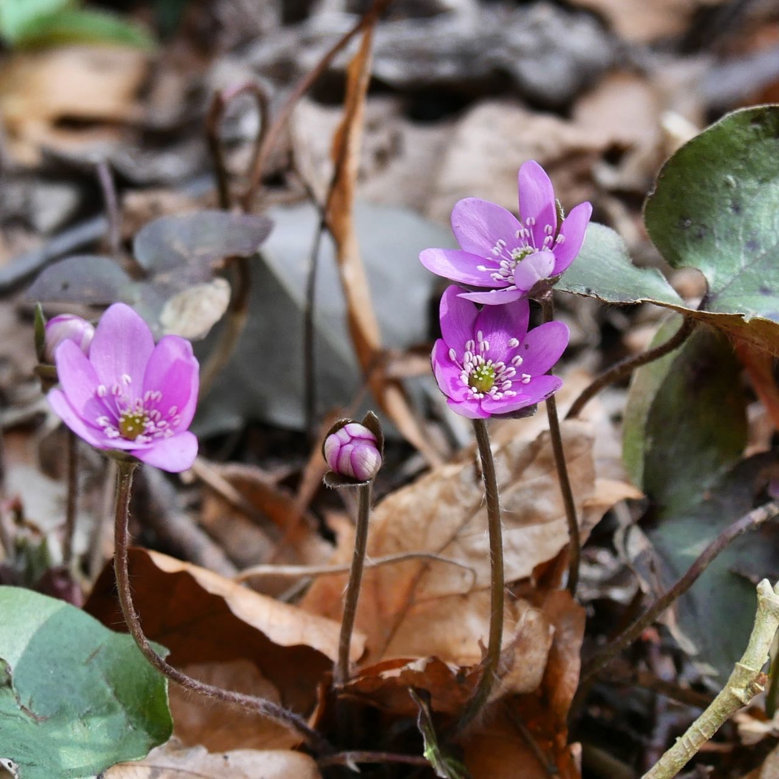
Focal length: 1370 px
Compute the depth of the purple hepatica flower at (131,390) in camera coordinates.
The depth is 22.1 centimeters.
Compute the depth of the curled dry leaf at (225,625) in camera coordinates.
The depth is 26.6 centimeters.
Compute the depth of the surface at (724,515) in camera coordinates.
The depth is 26.8 centimeters.
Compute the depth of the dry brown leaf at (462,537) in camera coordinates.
The depth is 27.3 centimeters.
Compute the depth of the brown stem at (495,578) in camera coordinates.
The depth is 22.5 centimeters.
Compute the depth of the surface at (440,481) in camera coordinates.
The depth is 28.3 centimeters.
